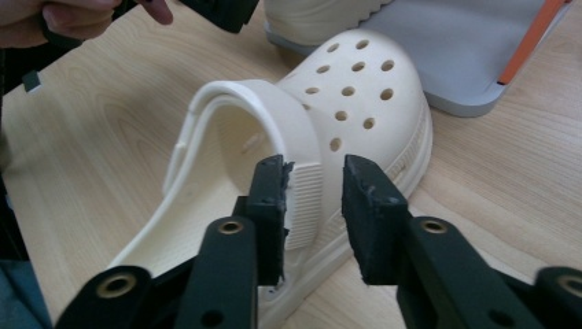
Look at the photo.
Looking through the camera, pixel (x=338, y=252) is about 16.9cm away.
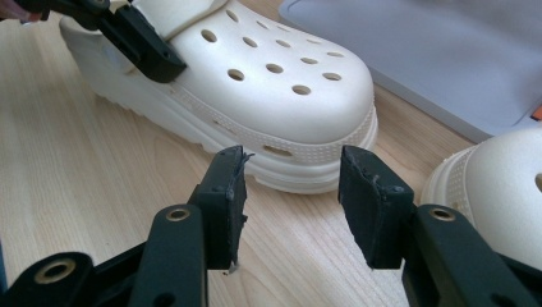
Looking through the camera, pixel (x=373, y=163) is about 8.9cm away.
